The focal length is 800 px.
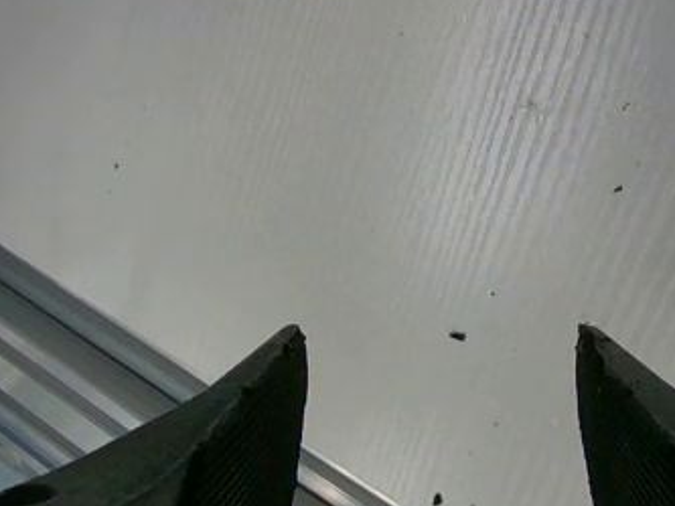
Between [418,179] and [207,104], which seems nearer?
[418,179]

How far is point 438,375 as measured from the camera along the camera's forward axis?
288 mm

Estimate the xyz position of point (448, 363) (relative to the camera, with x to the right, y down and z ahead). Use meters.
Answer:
(0.041, 0.040, 0.285)

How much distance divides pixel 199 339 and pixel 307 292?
65 mm

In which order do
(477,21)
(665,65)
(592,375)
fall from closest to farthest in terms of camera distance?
(592,375) → (665,65) → (477,21)

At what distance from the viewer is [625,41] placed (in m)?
0.22

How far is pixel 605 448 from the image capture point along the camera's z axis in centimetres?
11.6

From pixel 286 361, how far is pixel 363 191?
0.16 metres

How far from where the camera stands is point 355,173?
0.29 meters

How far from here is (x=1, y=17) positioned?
369 mm

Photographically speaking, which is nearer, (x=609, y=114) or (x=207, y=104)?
(x=609, y=114)

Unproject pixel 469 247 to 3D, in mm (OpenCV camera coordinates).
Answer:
(45, -2, 269)

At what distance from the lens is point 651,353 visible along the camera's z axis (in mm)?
242

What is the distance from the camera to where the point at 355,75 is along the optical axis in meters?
0.28

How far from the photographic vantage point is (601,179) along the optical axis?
0.24 meters

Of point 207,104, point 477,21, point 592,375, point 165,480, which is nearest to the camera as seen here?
point 165,480

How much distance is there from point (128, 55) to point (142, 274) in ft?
0.31

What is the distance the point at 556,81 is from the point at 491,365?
0.331 feet

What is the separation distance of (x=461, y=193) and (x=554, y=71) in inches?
2.05

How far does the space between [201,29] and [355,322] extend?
0.13 meters

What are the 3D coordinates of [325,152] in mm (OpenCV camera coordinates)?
(-4, -37, 292)

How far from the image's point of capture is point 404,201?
278mm
